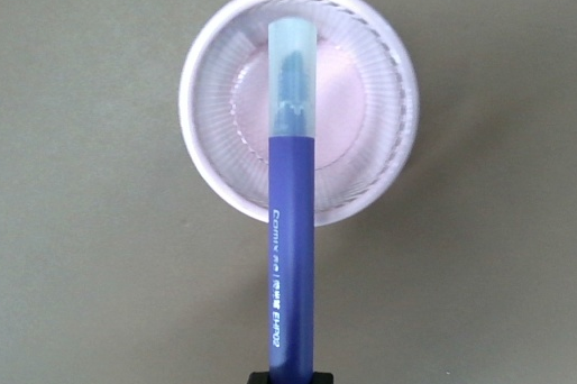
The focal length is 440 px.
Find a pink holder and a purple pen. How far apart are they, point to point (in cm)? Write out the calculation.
Pink holder: at (387, 168), depth ≈ 17.6 cm
Purple pen: at (290, 286), depth ≈ 14.1 cm
Offset across the image ≈ 5.7 cm
Depth offset = 17.6 - 14.1 = 3.5 cm
Total distance = sqrt(offset across the image^2 + depth offset^2) = sqrt(5.7^2 + 3.5^2) = 6.7 cm
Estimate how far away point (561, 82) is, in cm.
26.0
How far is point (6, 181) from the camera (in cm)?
26.4
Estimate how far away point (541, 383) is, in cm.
33.1
